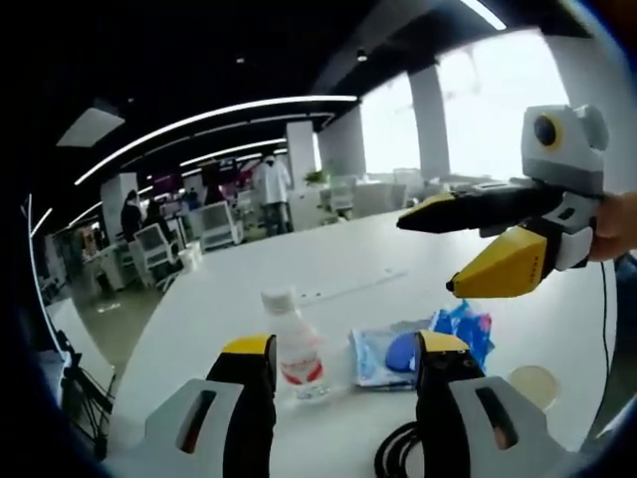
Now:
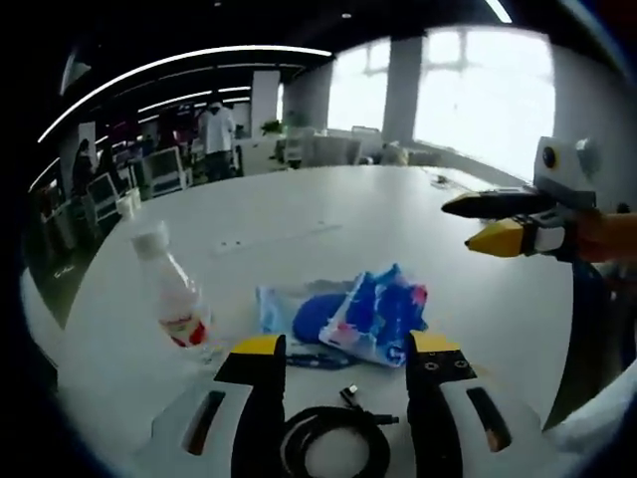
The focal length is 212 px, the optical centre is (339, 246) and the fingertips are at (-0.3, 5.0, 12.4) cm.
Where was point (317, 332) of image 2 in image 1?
[407, 363]
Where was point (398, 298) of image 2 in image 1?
[469, 327]
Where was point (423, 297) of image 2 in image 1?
[488, 324]
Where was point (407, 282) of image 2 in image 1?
[474, 313]
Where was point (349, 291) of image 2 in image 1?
[428, 327]
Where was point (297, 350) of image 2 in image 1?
[392, 379]
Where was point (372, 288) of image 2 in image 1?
[448, 322]
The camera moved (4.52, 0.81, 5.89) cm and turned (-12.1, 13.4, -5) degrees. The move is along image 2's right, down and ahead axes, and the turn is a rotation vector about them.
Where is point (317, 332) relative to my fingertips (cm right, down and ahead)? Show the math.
Match in image 1: (407, 363)
Lens distortion: too large to triangulate
Estimated depth ≈ 24.1 cm
Right of the camera ≈ -2.7 cm
Down from the camera ≈ 10.4 cm
From the fingertips = (right, down, depth) - fingertips = (-2.7, 10.4, 24.1) - (-0.3, 5.0, 12.4) = (-2.4, 5.4, 11.7) cm
Would the fingertips close on that exact spot? no
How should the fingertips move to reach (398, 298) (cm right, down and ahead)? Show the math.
Match in image 1: (469, 327)
Lens distortion: too large to triangulate
Estimated depth ≈ 27.4 cm
Right of the camera ≈ 8.1 cm
Down from the camera ≈ 7.1 cm
From the fingertips = (right, down, depth) - fingertips = (8.1, 7.1, 27.4) - (-0.3, 5.0, 12.4) = (8.4, 2.1, 15.0) cm
Would the fingertips close on that exact spot? no
